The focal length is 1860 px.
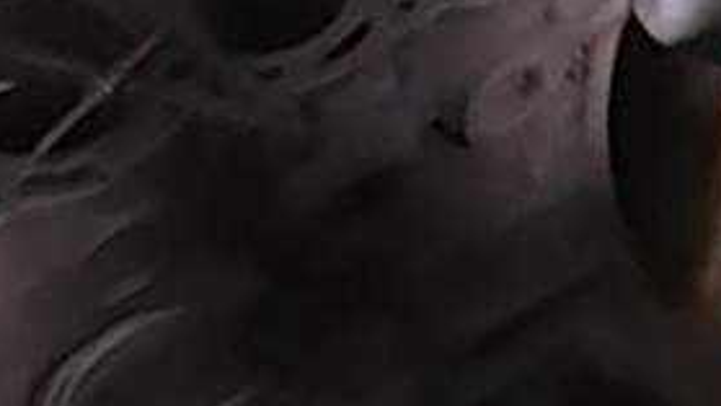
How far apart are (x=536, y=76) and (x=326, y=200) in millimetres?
120

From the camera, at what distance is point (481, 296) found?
0.861m

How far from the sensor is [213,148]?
695mm

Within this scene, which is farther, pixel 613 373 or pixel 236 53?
pixel 613 373

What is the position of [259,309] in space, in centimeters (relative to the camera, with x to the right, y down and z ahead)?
(-4.1, 4.3, 75.7)

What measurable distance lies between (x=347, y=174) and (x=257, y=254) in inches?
1.90

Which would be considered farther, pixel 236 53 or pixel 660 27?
pixel 660 27

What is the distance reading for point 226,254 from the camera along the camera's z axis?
735 mm

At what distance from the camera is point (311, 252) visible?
29.61 inches

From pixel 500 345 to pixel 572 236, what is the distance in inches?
2.39

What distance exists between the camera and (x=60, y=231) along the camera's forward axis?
2.251ft

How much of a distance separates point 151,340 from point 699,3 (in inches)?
14.44

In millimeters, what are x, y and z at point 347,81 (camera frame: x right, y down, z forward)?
(-5, -48, 727)

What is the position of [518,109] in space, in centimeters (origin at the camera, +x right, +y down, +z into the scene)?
(6.9, -4.1, 81.1)

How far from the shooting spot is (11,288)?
694 millimetres

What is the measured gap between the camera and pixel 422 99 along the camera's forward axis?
0.751 meters

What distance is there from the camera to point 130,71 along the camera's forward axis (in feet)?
2.270

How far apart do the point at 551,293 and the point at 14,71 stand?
0.285 m

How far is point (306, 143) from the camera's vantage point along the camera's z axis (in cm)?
70.0

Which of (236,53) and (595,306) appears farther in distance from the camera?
(595,306)

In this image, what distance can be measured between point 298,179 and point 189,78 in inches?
2.29
